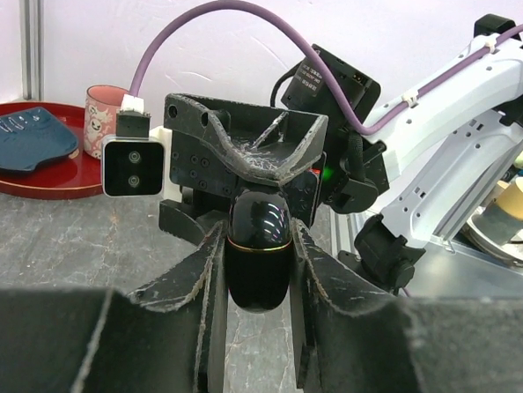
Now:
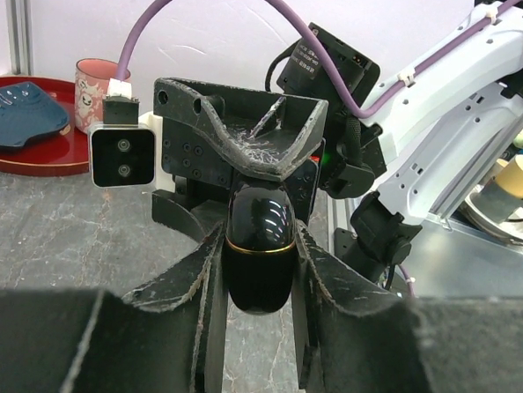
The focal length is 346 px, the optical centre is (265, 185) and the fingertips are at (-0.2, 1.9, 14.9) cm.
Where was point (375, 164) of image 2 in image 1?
[378, 181]
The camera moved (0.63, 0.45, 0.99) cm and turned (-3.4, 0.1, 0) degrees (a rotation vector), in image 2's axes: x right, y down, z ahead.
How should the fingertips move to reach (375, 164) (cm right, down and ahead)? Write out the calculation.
Match in image 1: (378, 181)
Lens distortion: small
Corrected for the turn = (378, 181) rotated by (3.4, -0.1, 0) degrees = (378, 160)
Parallax in y = 160 - 164 = -4 px, too small to triangulate
Estimated depth ≈ 32.5 cm
Right of the camera = (x - centre x) · depth / focal length = (375 - 265) · 32.5 / 346 = 10.3 cm
Down from the camera = (y - centre y) · depth / focal length = (164 - 185) · 32.5 / 346 = -2.0 cm
Offset = (right, down, depth) - fingertips = (10.3, -2.0, 32.5) - (-0.2, 1.9, 14.9) = (10.5, -3.9, 17.6) cm
Would the fingertips close on that exact spot? no
